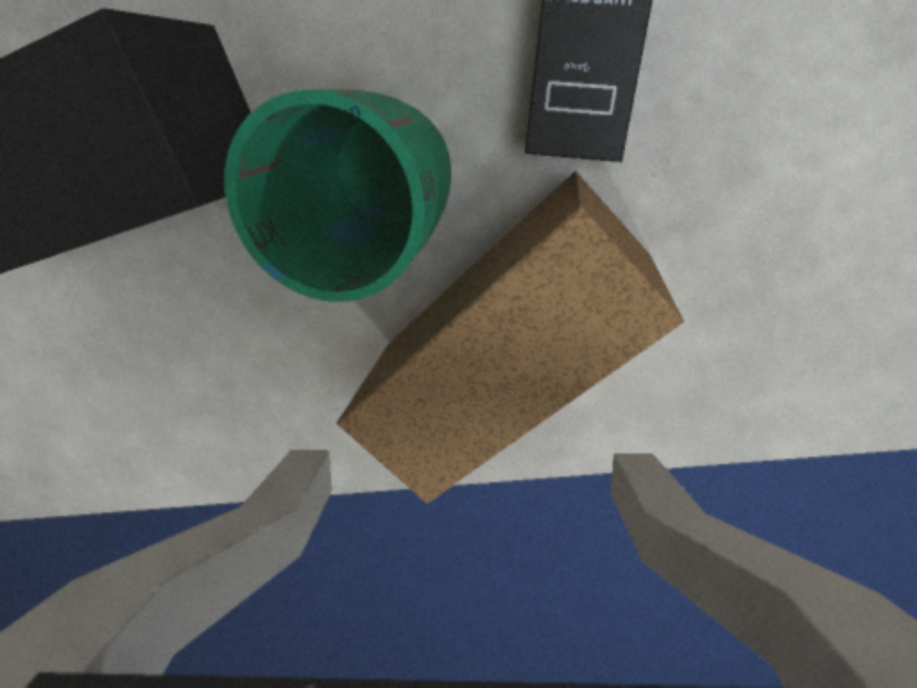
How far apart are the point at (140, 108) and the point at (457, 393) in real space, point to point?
12 cm
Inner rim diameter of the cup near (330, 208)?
5 cm
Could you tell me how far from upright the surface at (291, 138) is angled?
2 deg
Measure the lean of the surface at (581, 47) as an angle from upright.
90 deg
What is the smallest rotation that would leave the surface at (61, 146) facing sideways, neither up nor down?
90 deg
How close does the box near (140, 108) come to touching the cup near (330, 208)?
2 cm
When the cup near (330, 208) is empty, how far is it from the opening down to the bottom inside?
6 cm
